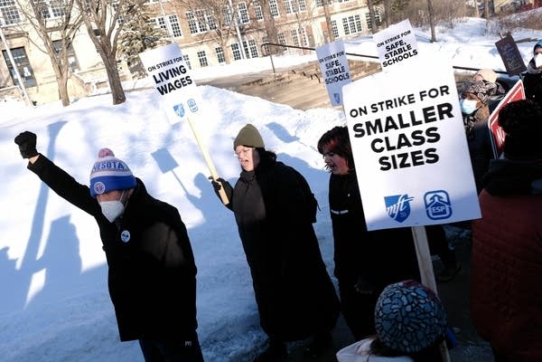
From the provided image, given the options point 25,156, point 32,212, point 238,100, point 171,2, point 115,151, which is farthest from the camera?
point 171,2

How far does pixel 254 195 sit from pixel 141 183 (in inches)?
35.7

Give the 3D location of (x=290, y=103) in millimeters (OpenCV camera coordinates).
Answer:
(621, -2470, 13523)

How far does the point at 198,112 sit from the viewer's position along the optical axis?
16.5 feet

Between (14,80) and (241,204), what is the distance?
117 feet

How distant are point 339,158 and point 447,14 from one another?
33221 mm

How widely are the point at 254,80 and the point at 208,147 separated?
24.7ft

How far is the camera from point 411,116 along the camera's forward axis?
2.15m

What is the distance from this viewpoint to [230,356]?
355cm

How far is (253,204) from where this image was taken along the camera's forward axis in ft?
10.8

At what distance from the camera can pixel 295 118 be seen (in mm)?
11211

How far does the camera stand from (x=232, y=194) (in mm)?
3908

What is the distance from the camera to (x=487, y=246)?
6.40 feet

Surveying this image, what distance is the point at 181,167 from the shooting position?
9078mm

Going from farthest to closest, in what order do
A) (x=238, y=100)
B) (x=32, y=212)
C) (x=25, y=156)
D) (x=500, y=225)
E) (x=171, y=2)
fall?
(x=171, y=2) > (x=238, y=100) > (x=32, y=212) > (x=25, y=156) > (x=500, y=225)

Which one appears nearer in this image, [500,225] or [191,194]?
[500,225]

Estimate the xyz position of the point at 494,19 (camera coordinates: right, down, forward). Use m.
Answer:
(15.39, -11.10, 29.11)

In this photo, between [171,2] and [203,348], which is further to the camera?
[171,2]

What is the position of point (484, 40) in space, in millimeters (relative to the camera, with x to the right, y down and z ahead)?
(12314, -8097, 24375)

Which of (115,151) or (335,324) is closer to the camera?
(335,324)

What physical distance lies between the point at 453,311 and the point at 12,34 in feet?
119

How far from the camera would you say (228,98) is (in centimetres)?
1379

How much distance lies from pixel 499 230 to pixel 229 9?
40.7 meters
